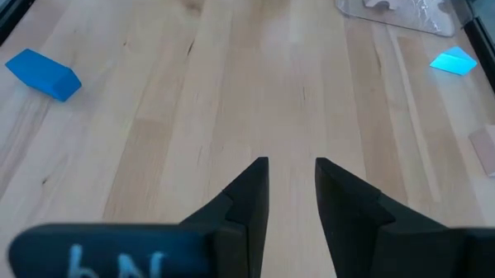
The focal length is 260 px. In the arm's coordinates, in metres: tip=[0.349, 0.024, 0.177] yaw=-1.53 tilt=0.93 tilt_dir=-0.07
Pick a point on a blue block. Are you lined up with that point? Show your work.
Blue block: pixel (45, 75)
Spot straight below the gripper: (248, 245)
Offset right in the picture ≈ -0.237 m
Offset up in the picture ≈ 0.165 m
Picture right, in the arm's axes = (cos(yaw), sin(yaw)) = (cos(-1.53), sin(-1.53)) = (0.041, -0.999)
Picture up, in the arm's axes = (-sin(yaw), cos(yaw)) = (0.999, 0.041)
Move = offset right × picture right + offset up × picture up = -0.237 × (0.041, -0.999) + 0.165 × (0.999, 0.041) = (0.155, 0.244) m
New position = tip + move = (0.349, 0.024) + (0.155, 0.244) = (0.504, 0.268) m
Distance to move = √(0.155² + 0.244²) = 0.289 m
Lined up (within 0.02 m)? 0.289 ≥ 0.02, so no
